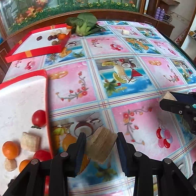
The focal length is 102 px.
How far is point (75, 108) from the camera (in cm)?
19.1
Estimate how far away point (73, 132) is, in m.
0.170
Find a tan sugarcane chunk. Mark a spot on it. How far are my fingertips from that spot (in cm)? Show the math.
Where the fingertips would meet: at (100, 135), depth ≈ 13.1 cm
Tan sugarcane chunk: at (100, 146), depth ≈ 9.6 cm
Ahead = object depth - fingertip depth = 9.6 - 13.1 = -3.5 cm
Right of the fingertips ≈ 0.0 cm
Down from the fingertips ≈ 0.2 cm
Straight-line distance = sqrt(ahead^2 + right^2 + down^2) = sqrt((-3.5)^2 + 0.0^2 + 0.2^2) = 3.5 cm
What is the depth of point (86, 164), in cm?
14.7
